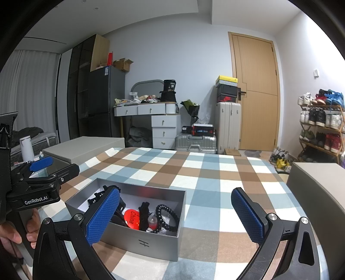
how much behind the red round tag at pixel column 132, row 219 is the checkered tablecloth at pixel column 194, row 172
Use a full sentence.
The checkered tablecloth at pixel column 194, row 172 sits deeper in the scene than the red round tag at pixel column 132, row 219, by 224 millimetres.

Need to know the nearer one: the point at column 102, row 161 or the open grey box at pixel column 151, row 242. Use a full sentence.
In the depth comparison of the point at column 102, row 161 and the open grey box at pixel column 151, row 242, the closer one is the open grey box at pixel column 151, row 242.

Check which of the point at column 221, row 234 and the point at column 142, row 81 is farther from the camera. Use a full sentence.
Comparing the point at column 221, row 234 with the point at column 142, row 81, the object at greater depth is the point at column 142, row 81.

